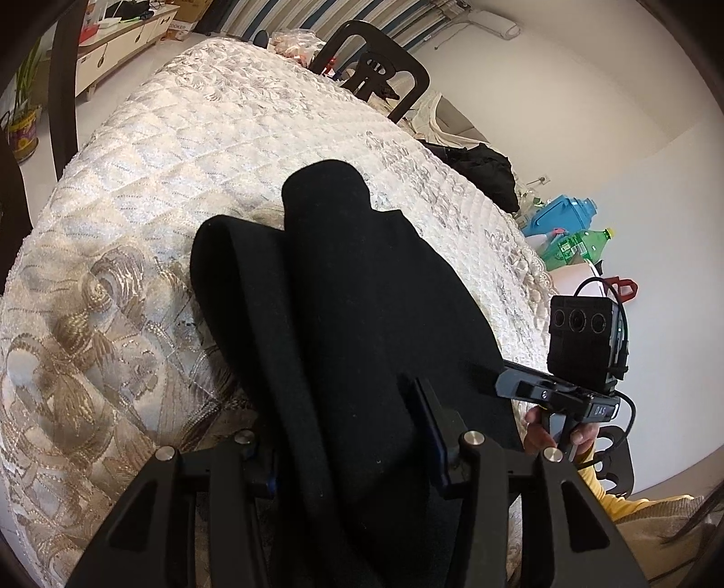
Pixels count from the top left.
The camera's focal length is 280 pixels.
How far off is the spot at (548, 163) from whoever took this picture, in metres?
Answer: Around 1.731 m.
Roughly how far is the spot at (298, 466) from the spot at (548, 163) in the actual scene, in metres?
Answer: Around 2.683 m.
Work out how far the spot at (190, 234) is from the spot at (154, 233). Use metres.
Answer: Around 0.019 m.
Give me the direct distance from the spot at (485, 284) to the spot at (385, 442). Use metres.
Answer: Around 0.372 m.
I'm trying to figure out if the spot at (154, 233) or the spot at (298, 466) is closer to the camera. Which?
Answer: The spot at (298, 466).
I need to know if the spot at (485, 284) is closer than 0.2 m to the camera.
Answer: No.
